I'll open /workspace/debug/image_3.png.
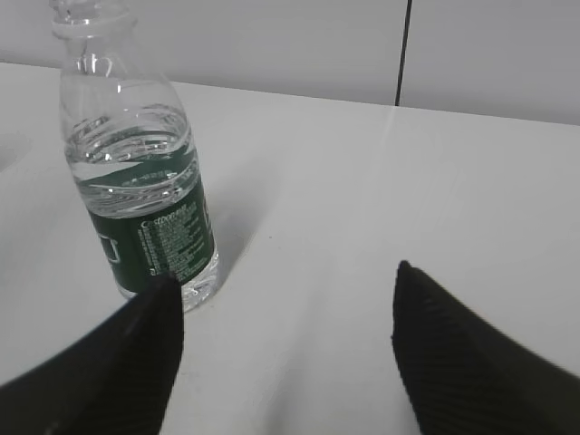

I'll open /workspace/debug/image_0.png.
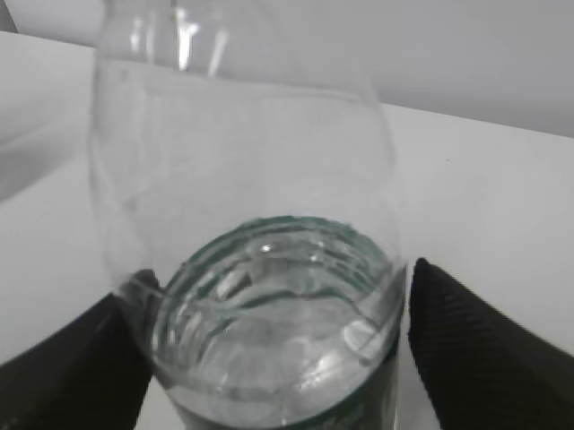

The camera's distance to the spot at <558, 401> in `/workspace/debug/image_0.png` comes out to 0.062 m.
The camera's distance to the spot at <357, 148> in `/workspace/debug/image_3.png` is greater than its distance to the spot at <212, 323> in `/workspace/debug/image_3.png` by 0.144 m.
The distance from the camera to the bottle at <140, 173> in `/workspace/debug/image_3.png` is 0.200 m.
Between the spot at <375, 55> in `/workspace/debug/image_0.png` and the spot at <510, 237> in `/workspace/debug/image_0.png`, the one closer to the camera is the spot at <510, 237> in `/workspace/debug/image_0.png`.
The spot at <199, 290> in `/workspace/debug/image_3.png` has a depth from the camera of 0.252 m.
